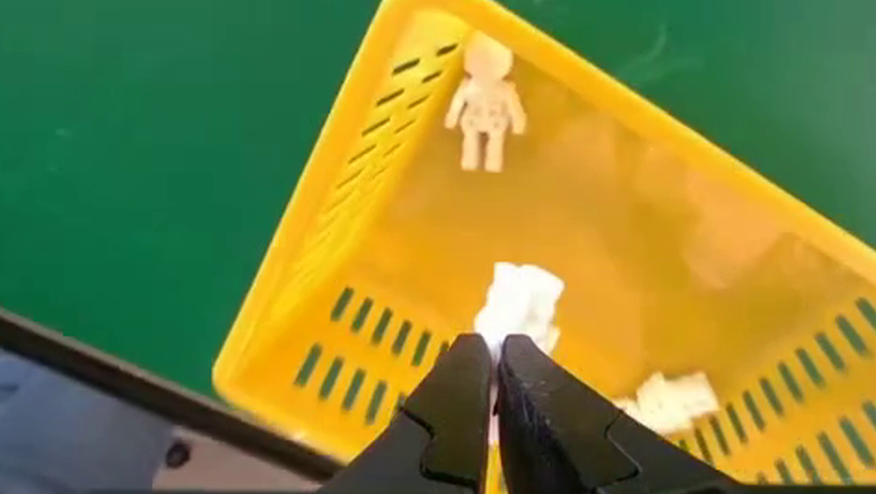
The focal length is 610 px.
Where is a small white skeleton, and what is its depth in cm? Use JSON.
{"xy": [483, 108], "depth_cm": 14.5}
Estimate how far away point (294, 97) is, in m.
0.165
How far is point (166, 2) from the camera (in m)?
0.157
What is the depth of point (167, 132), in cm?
17.8
